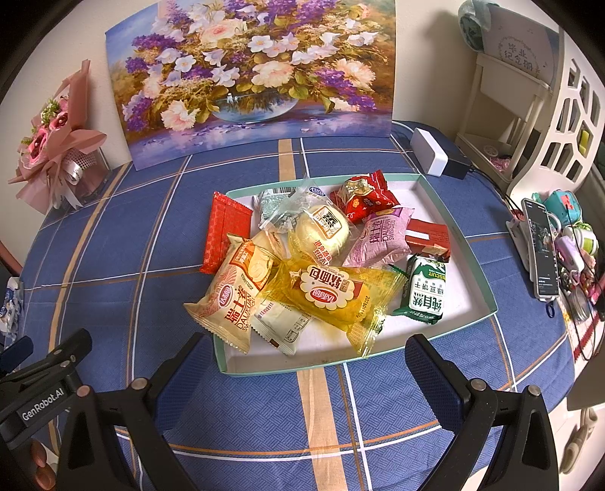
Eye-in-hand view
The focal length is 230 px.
Estimate how far pixel (446, 201) lies from pixel (368, 431) in the physical scene. -> 0.342 metres
Compared with pixel (422, 209), is pixel (366, 167) farther from the camera? Yes or no? -> yes
I'm wondering how far pixel (366, 167) is from pixel (445, 419). -> 0.376 metres
From the camera's point of view, is pixel (445, 419) or pixel (365, 325) farther away? -> pixel (365, 325)
I'd like the distance from the camera to pixel (257, 254). -> 0.201 metres
